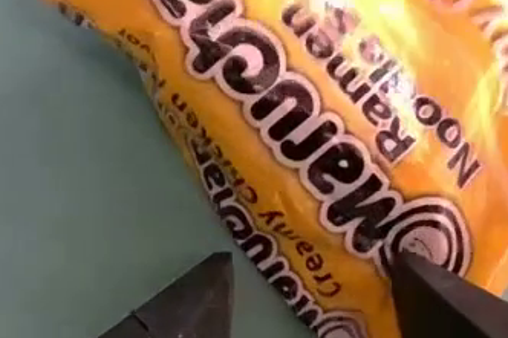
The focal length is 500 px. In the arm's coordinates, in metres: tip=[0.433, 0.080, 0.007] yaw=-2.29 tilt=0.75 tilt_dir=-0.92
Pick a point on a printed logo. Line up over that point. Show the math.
Printed logo: pixel (406, 234)
Going straight down, the gripper lands at: (326, 282)
Offset right in the image ≈ 0.013 m
Offset up in the image ≈ 0.008 m
Image right, in the arm's axes = (cos(yaw), sin(yaw)) = (cos(-2.29), sin(-2.29)) = (-0.659, -0.752)
Image up, in the arm's axes = (-sin(yaw), cos(yaw)) = (0.752, -0.659)
Move = offset right × image right + offset up × image up = 0.013 × (-0.659, -0.752) + 0.008 × (0.752, -0.659) = (-0.003, -0.015) m
New position = tip + move = (0.433, 0.080) + (-0.003, -0.015) = (0.430, 0.065) m
Distance to move = √((-0.003)² + (-0.015)²) = 0.015 m
Lined up already (within 0.02 m)? 0.015 < 0.02, so yes
